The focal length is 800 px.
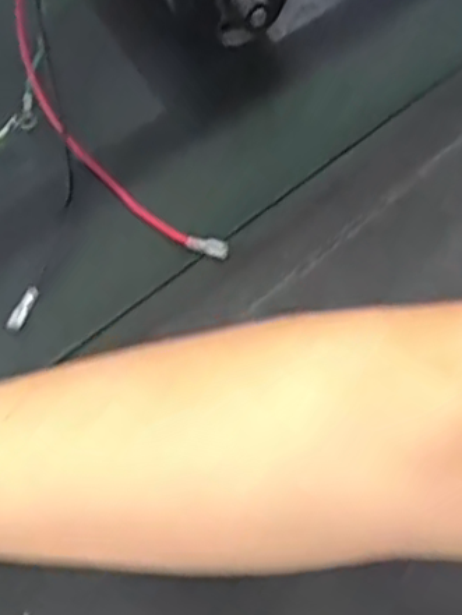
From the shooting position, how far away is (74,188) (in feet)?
1.596

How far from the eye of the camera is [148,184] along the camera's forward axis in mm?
495

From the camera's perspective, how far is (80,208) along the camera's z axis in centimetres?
47.6

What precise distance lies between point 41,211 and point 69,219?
0.019 m

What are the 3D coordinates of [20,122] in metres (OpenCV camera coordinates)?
(-0.133, -0.118, 0.526)

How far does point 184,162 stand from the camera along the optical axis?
51.6 cm

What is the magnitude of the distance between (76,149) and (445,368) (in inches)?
12.98

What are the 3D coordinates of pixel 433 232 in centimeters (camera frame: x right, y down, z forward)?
(11.8, -4.4, 46.0)

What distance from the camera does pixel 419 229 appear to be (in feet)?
1.511

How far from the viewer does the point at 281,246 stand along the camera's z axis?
1.521ft

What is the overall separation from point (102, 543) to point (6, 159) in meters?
0.310

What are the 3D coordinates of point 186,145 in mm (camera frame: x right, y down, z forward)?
(-27, -102, 513)

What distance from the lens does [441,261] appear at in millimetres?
461

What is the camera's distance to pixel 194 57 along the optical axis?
1.846 feet

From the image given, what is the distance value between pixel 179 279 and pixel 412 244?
13.6 cm

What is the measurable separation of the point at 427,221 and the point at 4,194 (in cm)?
25.0

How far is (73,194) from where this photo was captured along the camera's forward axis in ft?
1.584
